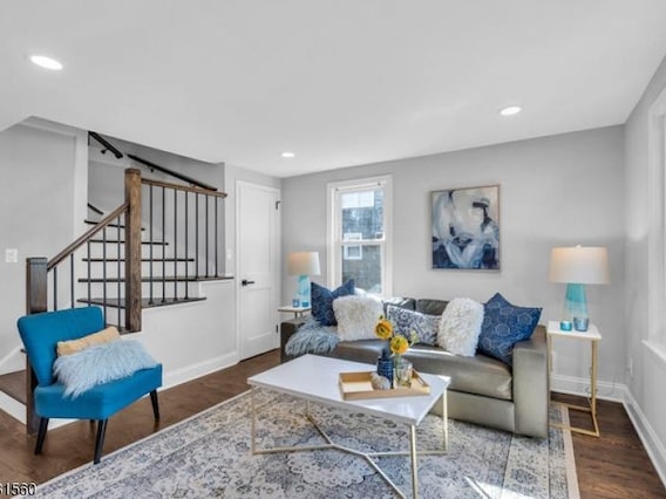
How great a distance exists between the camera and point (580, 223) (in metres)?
3.02

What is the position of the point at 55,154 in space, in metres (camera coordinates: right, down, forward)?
(-2.62, -0.91, 3.55)

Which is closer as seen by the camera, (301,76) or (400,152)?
(301,76)

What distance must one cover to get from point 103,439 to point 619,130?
14.3 ft

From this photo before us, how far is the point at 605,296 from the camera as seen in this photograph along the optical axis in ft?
9.56

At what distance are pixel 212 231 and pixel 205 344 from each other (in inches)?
52.5

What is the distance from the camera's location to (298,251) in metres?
4.79

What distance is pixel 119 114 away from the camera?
2.72m

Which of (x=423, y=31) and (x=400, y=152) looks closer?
(x=423, y=31)

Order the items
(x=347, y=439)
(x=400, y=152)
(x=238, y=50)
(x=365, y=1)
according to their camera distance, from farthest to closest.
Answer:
1. (x=400, y=152)
2. (x=347, y=439)
3. (x=238, y=50)
4. (x=365, y=1)

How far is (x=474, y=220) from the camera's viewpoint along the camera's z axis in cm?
350

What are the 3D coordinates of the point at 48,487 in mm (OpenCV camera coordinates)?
(-1483, 1249, 1960)

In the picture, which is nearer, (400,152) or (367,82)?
(367,82)

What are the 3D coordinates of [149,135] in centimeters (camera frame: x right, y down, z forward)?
(-158, -99, 320)

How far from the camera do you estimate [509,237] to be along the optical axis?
3.33 metres

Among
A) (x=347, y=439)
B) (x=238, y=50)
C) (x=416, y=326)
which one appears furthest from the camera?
(x=416, y=326)

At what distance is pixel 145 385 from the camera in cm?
252

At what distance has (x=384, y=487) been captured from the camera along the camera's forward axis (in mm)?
1874

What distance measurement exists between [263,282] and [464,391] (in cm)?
284

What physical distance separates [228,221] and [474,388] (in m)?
3.08

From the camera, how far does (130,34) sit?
1.75 m

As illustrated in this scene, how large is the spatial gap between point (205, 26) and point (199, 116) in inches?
46.5

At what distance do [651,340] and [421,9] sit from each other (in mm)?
2306
